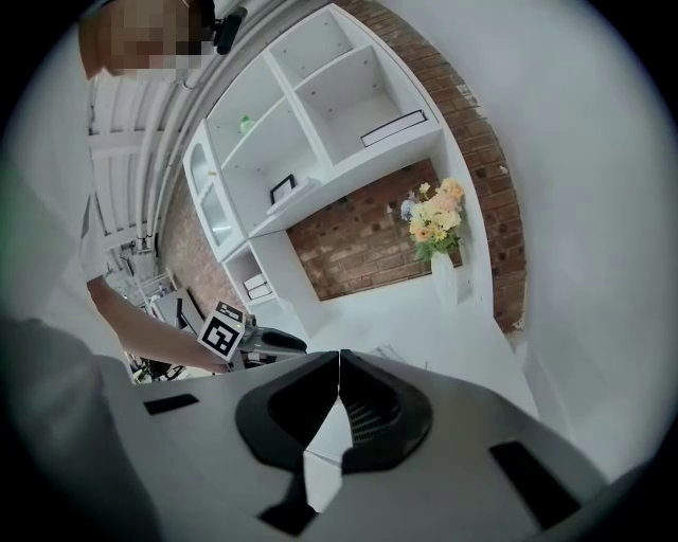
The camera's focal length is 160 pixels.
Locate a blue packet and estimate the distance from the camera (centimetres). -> not in frame
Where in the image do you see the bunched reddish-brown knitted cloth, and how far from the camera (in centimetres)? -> bunched reddish-brown knitted cloth not found
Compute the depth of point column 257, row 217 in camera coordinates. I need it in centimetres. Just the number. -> 63.1
